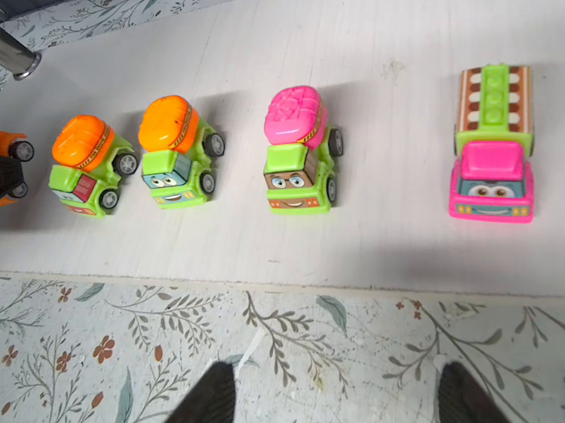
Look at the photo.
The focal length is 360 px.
Which of the point at (2, 379) and the point at (168, 194) is at the front, depth-wise?
The point at (168, 194).
Between the point at (266, 93) and the point at (183, 35), what's closest to the camera?
The point at (266, 93).
Work out how far the point at (168, 194) is from the point at (238, 383). [centimetres]
11.2 centimetres.
What distance separates the point at (501, 309) from the camera? [centimetres]
17.7 centimetres.
Need to know the nearer one: the point at (311, 150) or the point at (238, 383).
The point at (311, 150).
